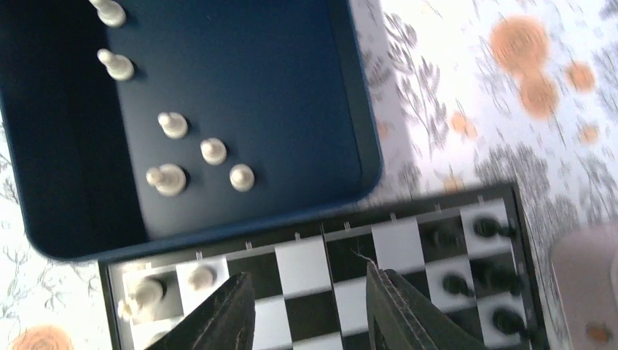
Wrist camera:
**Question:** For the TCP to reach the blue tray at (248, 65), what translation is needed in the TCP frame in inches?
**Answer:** Left: 2.0 in / up: 1.9 in / forward: 6.2 in.

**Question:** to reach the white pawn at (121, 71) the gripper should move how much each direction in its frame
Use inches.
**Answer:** Left: 5.1 in / up: 1.9 in / forward: 5.5 in.

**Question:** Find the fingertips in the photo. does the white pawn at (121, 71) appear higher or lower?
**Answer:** Higher.

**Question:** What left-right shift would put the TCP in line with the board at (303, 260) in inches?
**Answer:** Left: 0.3 in.

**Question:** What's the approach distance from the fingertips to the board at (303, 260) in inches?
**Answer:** About 3.5 in.

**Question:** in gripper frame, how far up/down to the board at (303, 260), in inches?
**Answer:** Down: 2.5 in.

